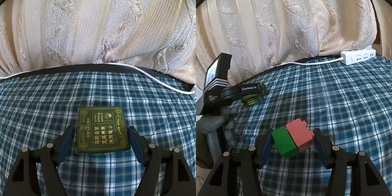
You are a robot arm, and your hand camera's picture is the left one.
Quick check: how far is the dark green box at (103, 129) from the cream patterned curtain at (100, 33)? Tell me briefly.
Somewhere around 0.222 m.
does the cream patterned curtain at (100, 33) sit further than 0.4 m away from the lens
No.
Work out how far the dark green box at (103, 129) is from the camera's viewpoint. Tell me briefly.
The dark green box at (103, 129) sits about 0.111 m away.
